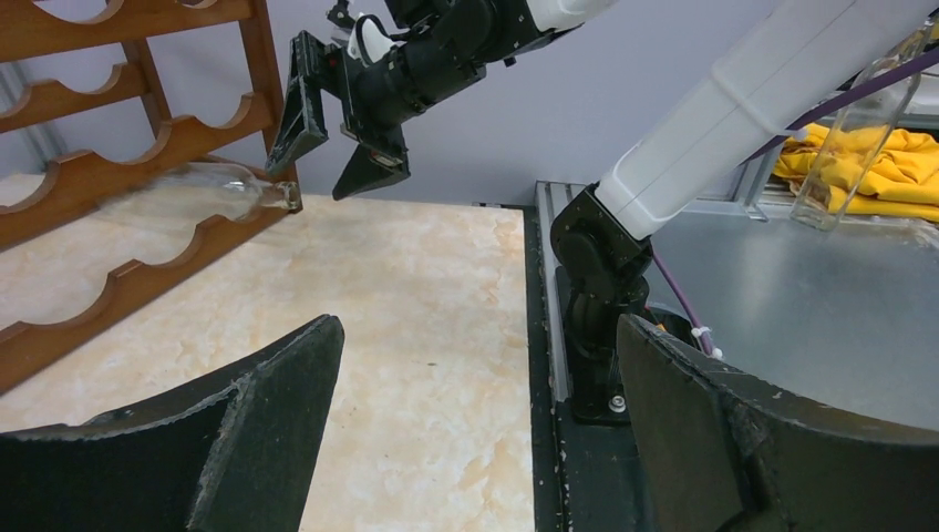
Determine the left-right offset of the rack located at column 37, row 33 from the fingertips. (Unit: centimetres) left by 30.5
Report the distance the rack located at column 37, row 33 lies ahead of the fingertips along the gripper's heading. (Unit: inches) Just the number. 9.9
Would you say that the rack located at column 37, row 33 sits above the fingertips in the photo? yes
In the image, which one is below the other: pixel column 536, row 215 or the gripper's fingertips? the gripper's fingertips
